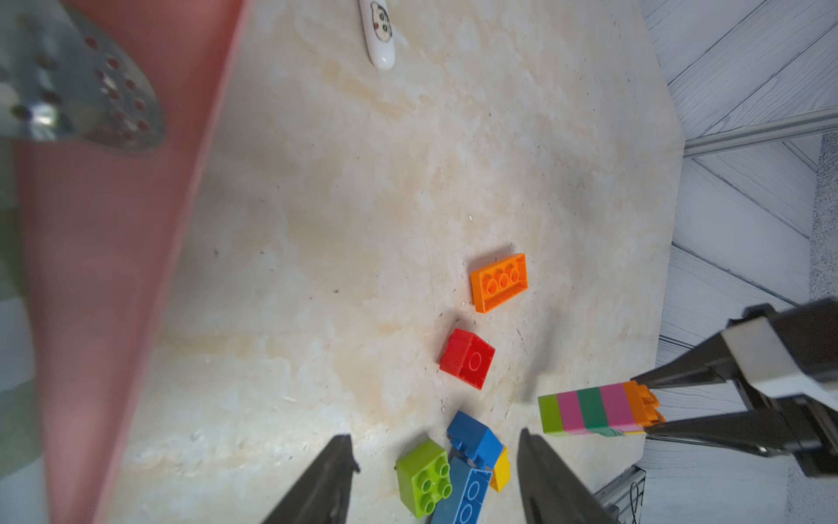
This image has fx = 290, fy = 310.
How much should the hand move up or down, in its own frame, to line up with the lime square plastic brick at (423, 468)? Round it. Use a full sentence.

On the wrist cam picture, the lime square plastic brick at (423, 468) is away from where the fingers aim, vertically, by 11cm down.

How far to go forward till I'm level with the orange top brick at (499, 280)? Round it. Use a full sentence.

In the gripper's forward direction, the gap from the tips to the orange top brick at (499, 280) measures 15cm.

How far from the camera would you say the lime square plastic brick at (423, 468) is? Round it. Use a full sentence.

Looking through the camera, the lime square plastic brick at (423, 468) is about 20cm away.

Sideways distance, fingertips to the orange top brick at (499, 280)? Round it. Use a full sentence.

Lining my fingers up with the orange top brick at (499, 280) takes a sideways move of 6cm right.

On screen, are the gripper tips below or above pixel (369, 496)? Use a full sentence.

In the photo, the gripper tips are above pixel (369, 496).

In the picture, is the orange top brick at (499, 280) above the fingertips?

Yes.

